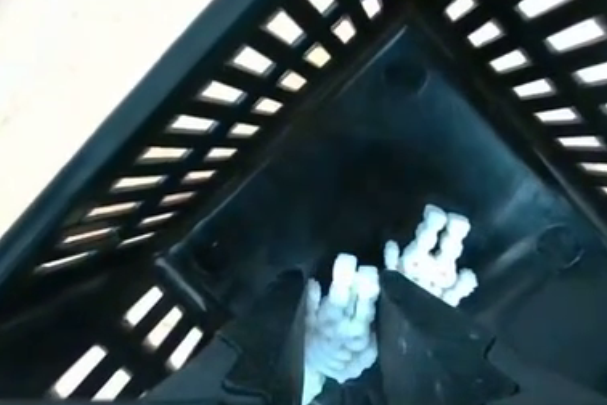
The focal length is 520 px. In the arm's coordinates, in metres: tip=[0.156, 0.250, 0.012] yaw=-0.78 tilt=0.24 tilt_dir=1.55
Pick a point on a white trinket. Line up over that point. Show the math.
White trinket: at (341, 322)
Spot straight below the gripper: (341, 293)
Gap right in the image ≈ 0.000 m
Gap up in the image ≈ -0.006 m
Image right, in the arm's axes = (cos(yaw), sin(yaw)) = (cos(-0.78), sin(-0.78)) = (0.711, -0.703)
Image up, in the arm's axes = (-sin(yaw), cos(yaw)) = (0.703, 0.711)
Move = gap right × image right + gap up × image up = 0.000 × (0.711, -0.703) + (-0.006) × (0.703, 0.711) = (-0.004, -0.004) m
Target = tip + move = (0.156, 0.250) + (-0.004, -0.004) = (0.152, 0.246) m
Distance to move = √((-0.004)² + (-0.004)²) = 0.006 m
Lined up to begin with (within 0.02 m)? 0.006 < 0.02, so yes
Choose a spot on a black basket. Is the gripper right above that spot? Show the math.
Black basket: at (256, 150)
Spot straight below the gripper: (341, 293)
Gap right in the image ≈ -0.020 m
Gap up in the image ≈ 0.030 m
Image right, in the arm's axes = (cos(yaw), sin(yaw)) = (cos(-0.78), sin(-0.78)) = (0.711, -0.703)
Image up, in the arm's axes = (-sin(yaw), cos(yaw)) = (0.703, 0.711)
Move = gap right × image right + gap up × image up = -0.020 × (0.711, -0.703) + 0.030 × (0.703, 0.711) = (0.007, 0.035) m
Target = tip + move = (0.156, 0.250) + (0.007, 0.035) = (0.163, 0.285) m
Distance to move = √(0.007² + 0.035²) = 0.036 m
Lined up (within 0.02 m)? 0.036 ≥ 0.02, so no
